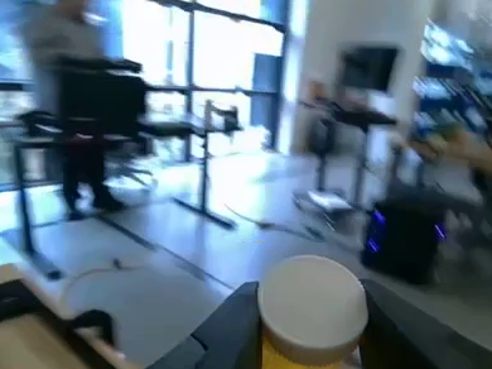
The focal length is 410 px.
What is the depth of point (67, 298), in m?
2.15
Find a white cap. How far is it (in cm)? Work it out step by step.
Position in the image: (310, 295)
Edge pixels: (306, 256), (319, 364)
Apparent size = √((319 − 306)² + (364 − 256)²) = 109 px
Physical size ≈ 2.6 cm
Depth = focal length × physical size ÷ apparent size = 410 × 2.6 ÷ 109 = 9.8 cm
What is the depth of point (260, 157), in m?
4.75
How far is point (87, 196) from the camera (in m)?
3.15
